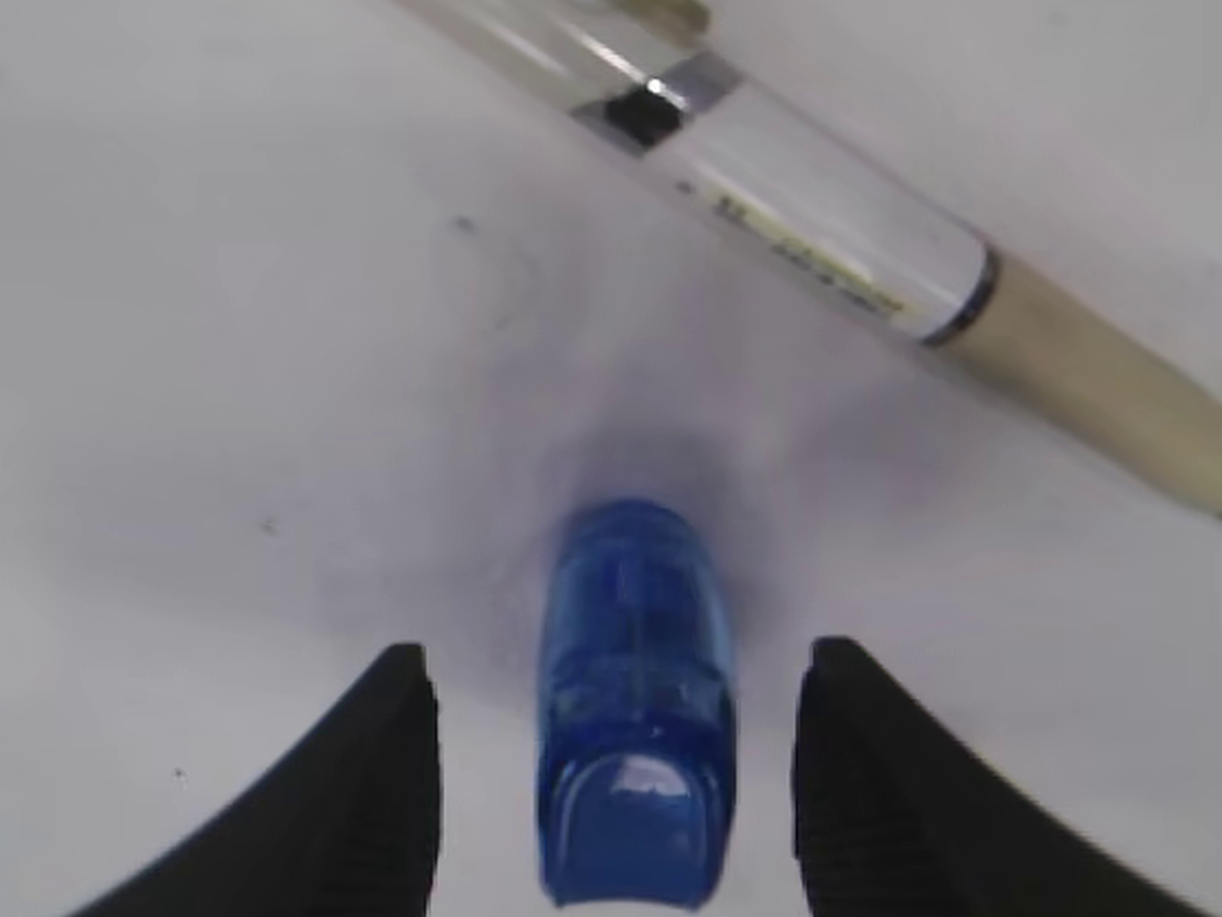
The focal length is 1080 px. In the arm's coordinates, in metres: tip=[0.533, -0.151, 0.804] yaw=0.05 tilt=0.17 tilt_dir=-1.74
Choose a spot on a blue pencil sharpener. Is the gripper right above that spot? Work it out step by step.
Blue pencil sharpener: at (634, 700)
Going straight down, the gripper lands at: (611, 673)
Error right in the picture ≈ 0.002 m
Error up in the picture ≈ 0.014 m (measured in the arm's xy plane; from this camera angle, the point appears below the landing spot)
Picture right, in the arm's axes = (cos(yaw), sin(yaw)) = (cos(0.05), sin(0.05)) = (0.999, 0.050)
Picture up, in the arm's axes = (-sin(yaw), cos(yaw)) = (-0.050, 0.999)
Move = error right · picture right + error up · picture up = 0.002 · (0.999, 0.050) + 0.014 · (-0.050, 0.999) = (0.001, 0.014) m
Goal = tip + move = (0.533, -0.151) + (0.001, 0.014) = (0.534, -0.137) m
Length of the move = √(0.001² + 0.014²) = 0.014 m
Lined up (within 0.02 m)? 0.014 < 0.02, so yes
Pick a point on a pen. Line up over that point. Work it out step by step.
Pen: at (884, 271)
Going straight down, the gripper lands at: (611, 673)
Error right in the picture ≈ 0.025 m
Error up in the picture ≈ 0.045 m
Picture right, in the arm's axes = (cos(yaw), sin(yaw)) = (cos(0.05), sin(0.05)) = (0.999, 0.050)
Picture up, in the arm's axes = (-sin(yaw), cos(yaw)) = (-0.050, 0.999)
Move = error right · picture right + error up · picture up = 0.025 · (0.999, 0.050) + 0.045 · (-0.050, 0.999) = (0.023, 0.046) m
Goal = tip + move = (0.533, -0.151) + (0.023, 0.046) = (0.556, -0.105) m
Length of the move = √(0.023² + 0.046²) = 0.051 m
Lined up before the move (within 0.02 m)? 0.051 ≥ 0.02, so no
